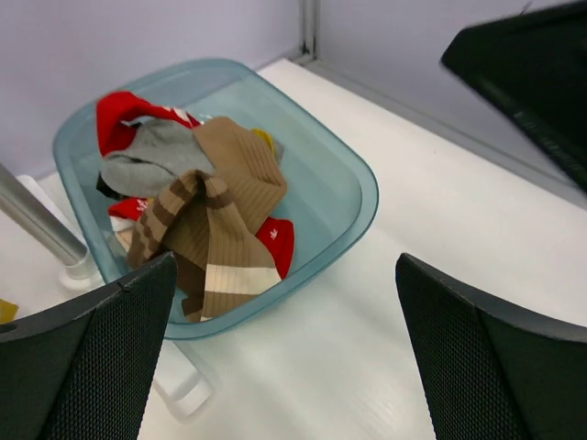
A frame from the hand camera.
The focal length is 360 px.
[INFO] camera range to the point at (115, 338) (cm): 9.7
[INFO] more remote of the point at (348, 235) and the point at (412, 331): point at (348, 235)
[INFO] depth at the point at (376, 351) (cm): 32.1
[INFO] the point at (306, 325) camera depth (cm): 33.8
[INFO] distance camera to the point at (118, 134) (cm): 40.8
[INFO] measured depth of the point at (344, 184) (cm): 36.1
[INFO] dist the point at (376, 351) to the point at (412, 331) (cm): 20.2
